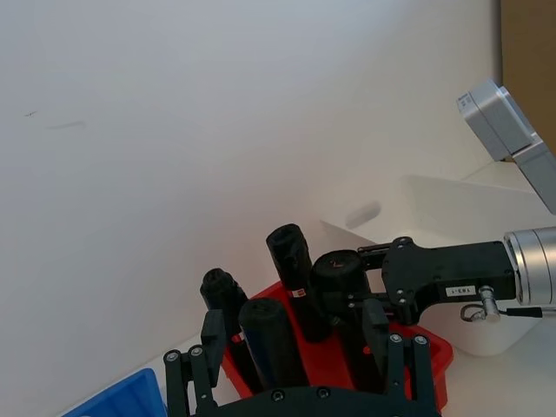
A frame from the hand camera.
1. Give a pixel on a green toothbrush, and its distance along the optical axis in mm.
Not in the image
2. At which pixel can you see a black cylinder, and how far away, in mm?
(270,334), 276mm
